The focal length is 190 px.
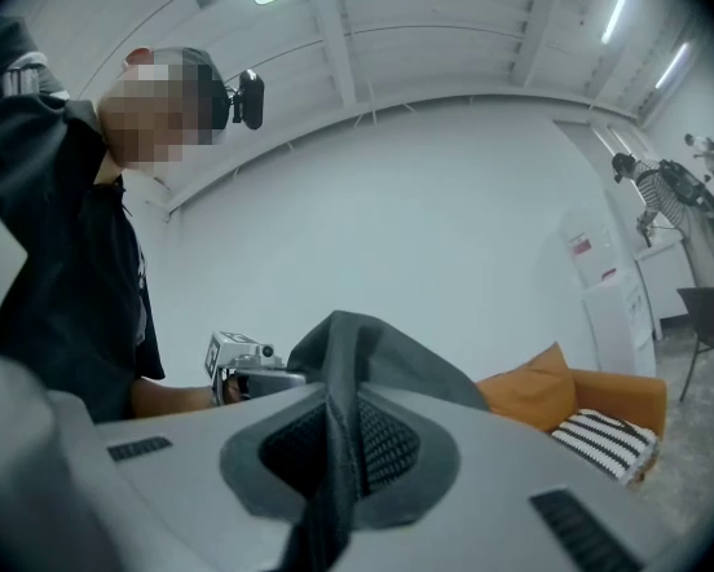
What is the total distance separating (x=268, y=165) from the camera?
1.416 m

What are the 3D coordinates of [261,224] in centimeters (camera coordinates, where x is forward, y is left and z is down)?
(127.7, 68.2, -44.7)

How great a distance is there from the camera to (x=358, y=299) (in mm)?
1070

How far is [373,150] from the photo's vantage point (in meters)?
1.296

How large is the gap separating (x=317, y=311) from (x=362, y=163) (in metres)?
1.081

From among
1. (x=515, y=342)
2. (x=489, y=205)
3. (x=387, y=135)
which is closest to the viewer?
(x=515, y=342)

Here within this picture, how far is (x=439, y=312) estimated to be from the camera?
3.273ft

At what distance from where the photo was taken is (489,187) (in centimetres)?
111.6

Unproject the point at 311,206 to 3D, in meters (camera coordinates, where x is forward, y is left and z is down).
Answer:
(1.252, 0.308, -0.545)

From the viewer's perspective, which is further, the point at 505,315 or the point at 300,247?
the point at 300,247

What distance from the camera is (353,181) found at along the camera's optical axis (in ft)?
4.108

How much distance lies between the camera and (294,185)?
51.84 inches

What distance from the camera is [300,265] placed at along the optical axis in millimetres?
1162

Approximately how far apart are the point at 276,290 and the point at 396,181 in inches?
41.59

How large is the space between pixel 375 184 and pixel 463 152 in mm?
744

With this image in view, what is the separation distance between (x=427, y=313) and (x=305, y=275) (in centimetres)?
72.5

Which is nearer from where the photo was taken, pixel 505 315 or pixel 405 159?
pixel 505 315
